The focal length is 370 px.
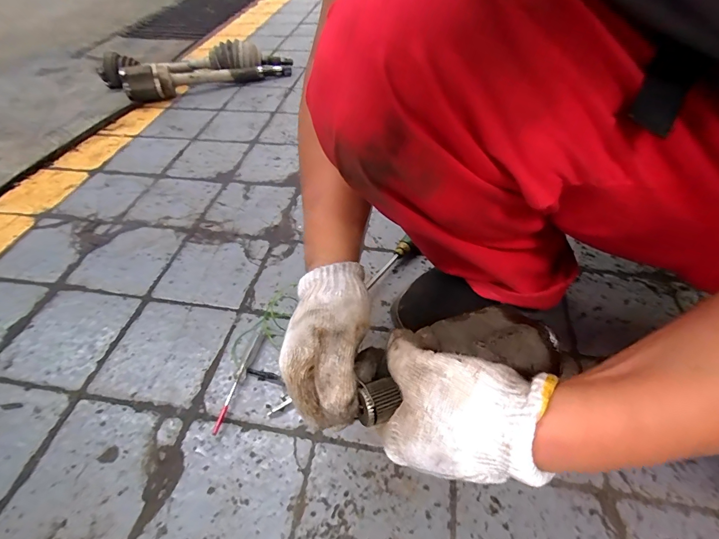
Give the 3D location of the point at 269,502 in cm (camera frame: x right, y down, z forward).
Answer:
(-9.2, 23.7, 38.0)

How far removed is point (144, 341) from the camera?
508 mm

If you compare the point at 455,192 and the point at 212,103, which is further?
the point at 212,103

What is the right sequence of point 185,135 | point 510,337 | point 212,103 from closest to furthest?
point 510,337, point 185,135, point 212,103

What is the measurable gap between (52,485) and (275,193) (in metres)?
0.533

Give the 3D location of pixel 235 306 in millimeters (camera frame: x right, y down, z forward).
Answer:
(-185, 54, 546)

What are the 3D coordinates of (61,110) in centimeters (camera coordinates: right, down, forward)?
(-81.1, -43.2, 98.4)

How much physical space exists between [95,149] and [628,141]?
1030 mm

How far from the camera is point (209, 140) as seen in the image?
0.864 m

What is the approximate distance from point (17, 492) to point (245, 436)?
243mm

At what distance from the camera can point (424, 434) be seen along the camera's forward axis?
22.4 cm

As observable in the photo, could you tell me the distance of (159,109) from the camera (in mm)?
957

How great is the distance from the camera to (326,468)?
0.399 m

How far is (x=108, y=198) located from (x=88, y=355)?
36.9 cm

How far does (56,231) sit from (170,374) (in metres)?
0.416

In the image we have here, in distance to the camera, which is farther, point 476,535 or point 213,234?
point 213,234

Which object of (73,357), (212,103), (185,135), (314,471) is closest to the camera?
(314,471)

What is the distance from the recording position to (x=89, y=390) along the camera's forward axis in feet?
1.529

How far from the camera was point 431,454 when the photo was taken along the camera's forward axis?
22.6cm

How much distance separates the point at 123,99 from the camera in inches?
38.97

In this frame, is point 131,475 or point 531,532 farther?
point 131,475

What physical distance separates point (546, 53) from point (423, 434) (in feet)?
0.722

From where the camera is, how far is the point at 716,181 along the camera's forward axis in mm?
249
